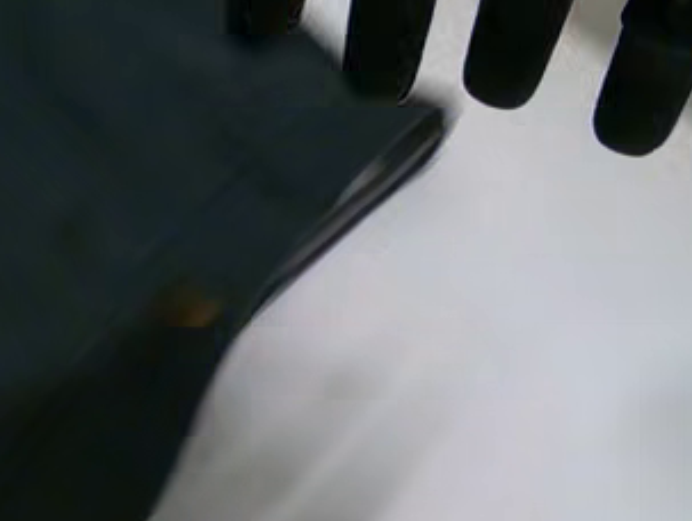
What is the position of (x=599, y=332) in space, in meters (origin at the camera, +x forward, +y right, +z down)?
(0.428, 0.116, 0.034)

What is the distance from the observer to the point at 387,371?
13.51 inches

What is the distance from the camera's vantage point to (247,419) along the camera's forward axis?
302 mm

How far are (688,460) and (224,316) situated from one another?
21.2 centimetres

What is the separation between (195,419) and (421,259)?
0.145 metres

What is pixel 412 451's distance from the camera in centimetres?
32.4

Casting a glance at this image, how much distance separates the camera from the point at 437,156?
46.9cm

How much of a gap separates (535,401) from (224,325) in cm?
13.5

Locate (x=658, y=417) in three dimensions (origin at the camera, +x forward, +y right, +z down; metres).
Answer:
(0.404, 0.135, 0.069)

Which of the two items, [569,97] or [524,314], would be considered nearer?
[524,314]

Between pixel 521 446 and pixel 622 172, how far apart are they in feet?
0.902

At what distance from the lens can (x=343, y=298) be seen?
359 millimetres

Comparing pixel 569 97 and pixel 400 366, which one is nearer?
pixel 400 366

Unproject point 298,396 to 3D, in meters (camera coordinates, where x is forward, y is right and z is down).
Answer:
(0.316, -0.017, 0.048)

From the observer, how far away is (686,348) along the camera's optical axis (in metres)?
0.456

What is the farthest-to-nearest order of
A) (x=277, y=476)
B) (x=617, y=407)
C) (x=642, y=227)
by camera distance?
(x=642, y=227) > (x=617, y=407) > (x=277, y=476)

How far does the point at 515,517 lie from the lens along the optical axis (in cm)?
32.7

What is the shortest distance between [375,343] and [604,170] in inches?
10.62

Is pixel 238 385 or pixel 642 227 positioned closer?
pixel 238 385

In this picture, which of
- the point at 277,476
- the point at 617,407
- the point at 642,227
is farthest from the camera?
the point at 642,227

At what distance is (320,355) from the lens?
0.333 m

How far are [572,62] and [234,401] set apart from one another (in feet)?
1.525

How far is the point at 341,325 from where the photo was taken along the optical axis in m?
0.348
